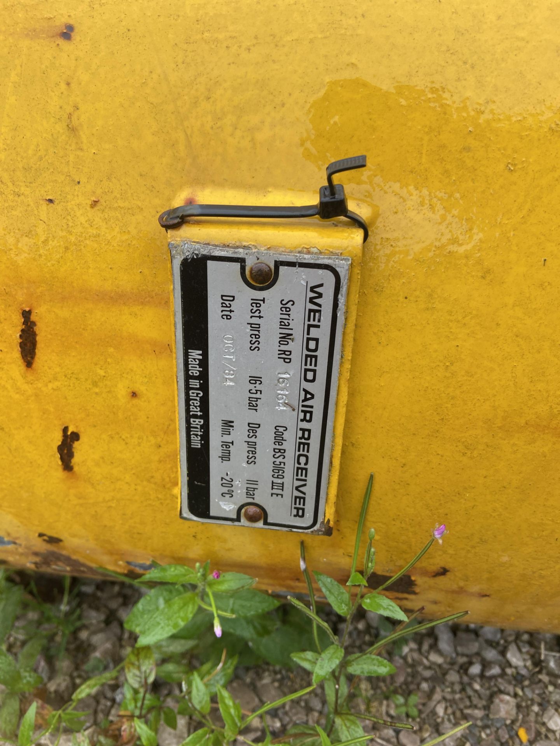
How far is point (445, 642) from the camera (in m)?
0.381
